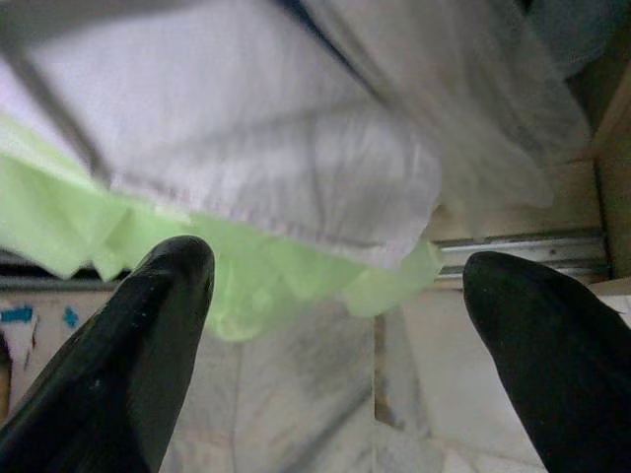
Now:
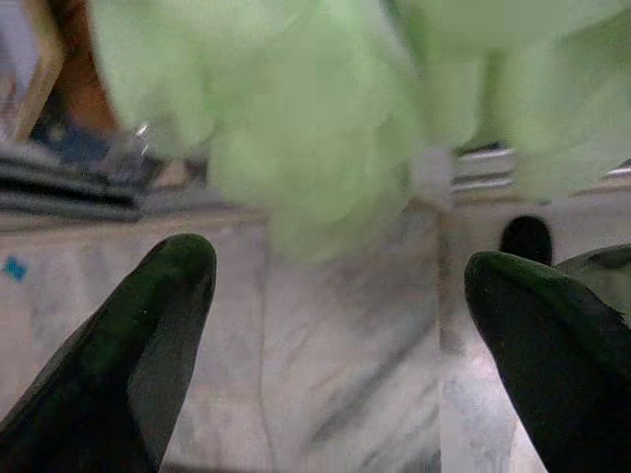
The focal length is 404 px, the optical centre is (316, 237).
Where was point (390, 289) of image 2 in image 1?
[335, 359]
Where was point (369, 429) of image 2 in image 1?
out of view
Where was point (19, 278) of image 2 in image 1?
[72, 325]
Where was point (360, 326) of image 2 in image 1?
[311, 390]
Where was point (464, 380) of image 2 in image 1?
[394, 450]
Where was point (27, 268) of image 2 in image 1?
[82, 319]
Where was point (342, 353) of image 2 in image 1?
[296, 412]
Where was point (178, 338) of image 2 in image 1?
on the gripper
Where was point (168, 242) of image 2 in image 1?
on the gripper
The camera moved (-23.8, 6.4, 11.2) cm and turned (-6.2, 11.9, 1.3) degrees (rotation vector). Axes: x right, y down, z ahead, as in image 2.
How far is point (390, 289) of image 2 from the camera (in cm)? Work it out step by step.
Match in image 1: (335, 359)
Lens distortion: small
With the camera's turn undone = (335, 359) rotated by (6.2, -11.9, -1.3) degrees = (253, 314)
Shift in x = 253 - 390 = -137 px
Pixels from centre = 253 - 316 = -63 px
Depth = (focal length * move right - pixels from centre * move ahead) / shift = (404 * (-23.8) - (-63) * 11.2) / (-137) = (-9615.2 - (-705.6)) / (-137) = -8909.6 / (-137) = 65.0 cm
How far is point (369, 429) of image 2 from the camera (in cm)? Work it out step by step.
Match in image 1: out of view, so can't triangulate
Depth by eye ~ 67.0 cm
